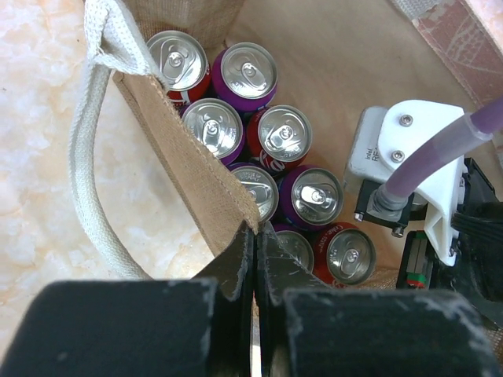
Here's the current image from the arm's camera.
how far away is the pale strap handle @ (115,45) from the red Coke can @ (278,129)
7 in
